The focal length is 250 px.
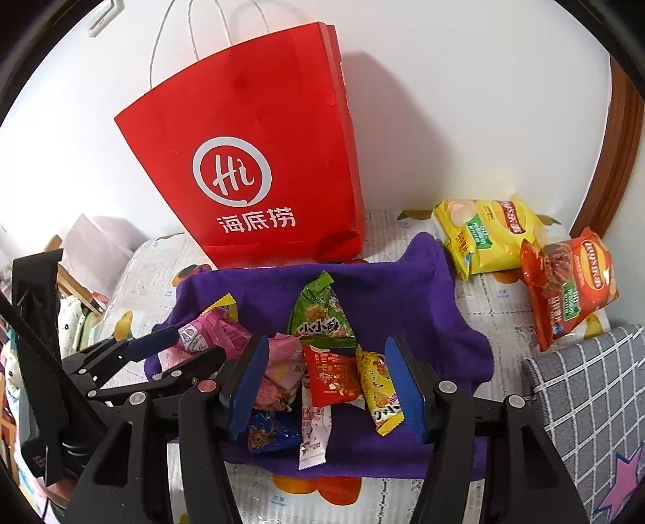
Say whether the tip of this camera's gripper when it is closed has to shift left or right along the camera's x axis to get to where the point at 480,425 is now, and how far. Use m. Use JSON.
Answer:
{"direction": "right", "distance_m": 0.050}

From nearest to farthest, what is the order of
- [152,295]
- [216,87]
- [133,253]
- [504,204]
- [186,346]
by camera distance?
1. [216,87]
2. [186,346]
3. [504,204]
4. [152,295]
5. [133,253]

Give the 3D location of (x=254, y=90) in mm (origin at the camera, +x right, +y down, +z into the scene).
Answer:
(-55, -140, 144)

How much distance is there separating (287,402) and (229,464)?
0.107 metres

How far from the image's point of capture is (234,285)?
0.297 metres

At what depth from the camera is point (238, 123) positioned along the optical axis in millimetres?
167

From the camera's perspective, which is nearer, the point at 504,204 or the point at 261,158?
the point at 261,158

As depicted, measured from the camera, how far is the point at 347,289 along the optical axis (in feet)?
0.904

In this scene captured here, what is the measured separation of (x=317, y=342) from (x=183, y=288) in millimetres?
199

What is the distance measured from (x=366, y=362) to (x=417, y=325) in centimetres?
8.7

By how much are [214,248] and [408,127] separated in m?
0.306

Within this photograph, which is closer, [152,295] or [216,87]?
[216,87]

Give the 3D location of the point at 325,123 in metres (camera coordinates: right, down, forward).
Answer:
(-0.001, -0.119, 0.170)

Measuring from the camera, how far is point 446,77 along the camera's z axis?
20.1 cm

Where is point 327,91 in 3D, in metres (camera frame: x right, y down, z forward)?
(0.000, -0.135, 0.146)

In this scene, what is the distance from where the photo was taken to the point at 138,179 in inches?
13.51

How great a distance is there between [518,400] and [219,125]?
0.257 meters

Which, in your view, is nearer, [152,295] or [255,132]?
[255,132]

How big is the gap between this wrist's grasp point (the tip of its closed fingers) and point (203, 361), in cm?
8.9

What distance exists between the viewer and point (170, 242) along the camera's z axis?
17.06 inches

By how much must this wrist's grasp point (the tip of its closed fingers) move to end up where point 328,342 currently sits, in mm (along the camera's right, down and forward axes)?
(0, 31, 111)

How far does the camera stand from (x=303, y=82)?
5.53 inches

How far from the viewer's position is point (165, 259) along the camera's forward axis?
0.403 meters

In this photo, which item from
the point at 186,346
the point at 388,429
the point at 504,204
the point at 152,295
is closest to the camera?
the point at 388,429

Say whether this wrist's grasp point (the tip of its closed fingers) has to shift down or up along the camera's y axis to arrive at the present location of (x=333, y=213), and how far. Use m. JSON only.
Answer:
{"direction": "up", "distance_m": 0.099}

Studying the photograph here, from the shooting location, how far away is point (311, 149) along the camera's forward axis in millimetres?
189

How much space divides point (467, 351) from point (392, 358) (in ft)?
0.406
